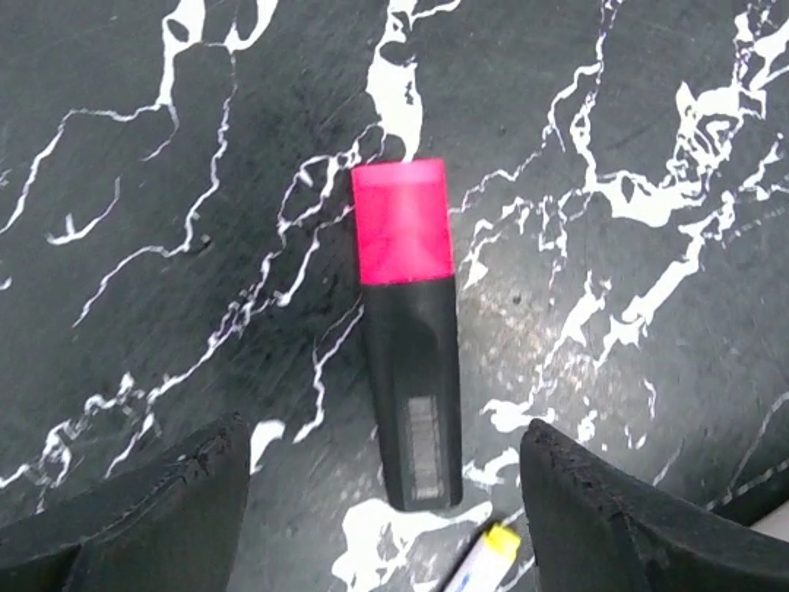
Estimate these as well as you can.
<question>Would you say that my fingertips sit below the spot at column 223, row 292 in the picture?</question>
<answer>yep</answer>
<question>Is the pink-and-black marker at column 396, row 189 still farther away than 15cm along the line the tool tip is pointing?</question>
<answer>nope</answer>
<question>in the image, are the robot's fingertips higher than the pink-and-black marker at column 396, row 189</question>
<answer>nope</answer>
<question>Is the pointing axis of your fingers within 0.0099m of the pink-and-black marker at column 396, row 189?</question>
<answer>nope</answer>
